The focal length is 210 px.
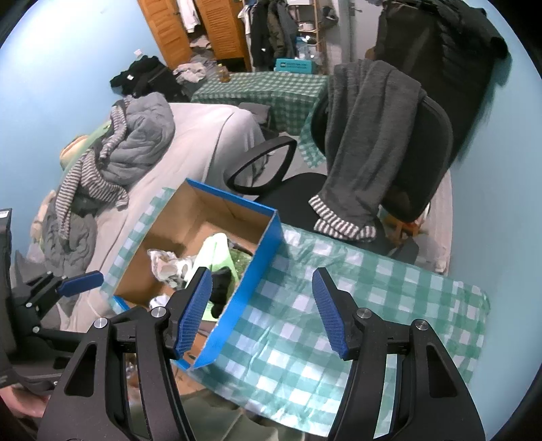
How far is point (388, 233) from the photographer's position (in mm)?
814

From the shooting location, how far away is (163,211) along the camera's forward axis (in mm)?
408

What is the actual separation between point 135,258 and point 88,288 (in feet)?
0.739

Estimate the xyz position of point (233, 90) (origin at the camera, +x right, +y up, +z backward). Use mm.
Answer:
(-234, 1068, -1489)

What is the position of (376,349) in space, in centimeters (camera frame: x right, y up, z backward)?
(4.5, -5.0, -6.1)

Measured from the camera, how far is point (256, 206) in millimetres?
365

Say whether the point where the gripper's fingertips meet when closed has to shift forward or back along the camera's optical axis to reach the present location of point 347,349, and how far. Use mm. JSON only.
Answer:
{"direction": "back", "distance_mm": 61}

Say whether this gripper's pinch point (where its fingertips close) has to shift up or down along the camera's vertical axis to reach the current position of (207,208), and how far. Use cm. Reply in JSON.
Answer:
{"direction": "up", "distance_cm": 6.6}

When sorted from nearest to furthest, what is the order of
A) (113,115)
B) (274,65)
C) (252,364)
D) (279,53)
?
(252,364) < (113,115) < (279,53) < (274,65)

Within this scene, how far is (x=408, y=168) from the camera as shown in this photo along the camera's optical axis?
1.468ft

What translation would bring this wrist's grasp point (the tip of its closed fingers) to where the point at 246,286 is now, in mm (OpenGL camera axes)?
(-28, -75, -209)

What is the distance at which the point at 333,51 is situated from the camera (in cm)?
163.1

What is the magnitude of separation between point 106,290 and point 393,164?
2.864 feet

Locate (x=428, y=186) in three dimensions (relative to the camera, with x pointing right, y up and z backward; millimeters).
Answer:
(404, 82, -385)

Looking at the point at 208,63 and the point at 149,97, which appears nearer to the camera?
the point at 149,97

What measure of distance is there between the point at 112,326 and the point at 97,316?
40.94 inches

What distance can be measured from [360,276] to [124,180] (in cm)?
118.3

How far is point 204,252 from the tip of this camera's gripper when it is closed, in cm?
28.4

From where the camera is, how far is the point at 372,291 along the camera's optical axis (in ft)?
1.163

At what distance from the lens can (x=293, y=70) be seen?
62.06 inches

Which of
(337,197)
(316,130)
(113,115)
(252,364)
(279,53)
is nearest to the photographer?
(252,364)

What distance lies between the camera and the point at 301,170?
1.427m

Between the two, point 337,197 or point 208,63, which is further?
point 208,63

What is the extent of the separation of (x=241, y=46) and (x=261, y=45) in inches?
10.82

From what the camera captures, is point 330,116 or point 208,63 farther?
point 208,63

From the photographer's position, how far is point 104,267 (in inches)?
32.10

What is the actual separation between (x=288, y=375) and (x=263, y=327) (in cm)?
10.9
